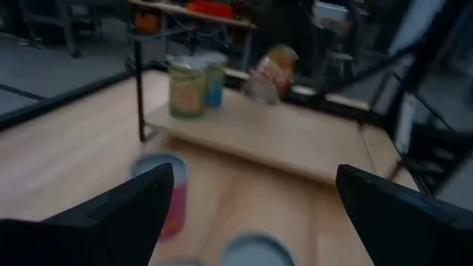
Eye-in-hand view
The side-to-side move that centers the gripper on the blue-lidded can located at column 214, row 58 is 5.6 cm to the left.
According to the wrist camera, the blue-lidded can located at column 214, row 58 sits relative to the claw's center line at 3.7 cm up.
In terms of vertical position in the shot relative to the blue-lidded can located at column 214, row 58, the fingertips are further down.
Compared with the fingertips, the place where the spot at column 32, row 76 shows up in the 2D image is higher.
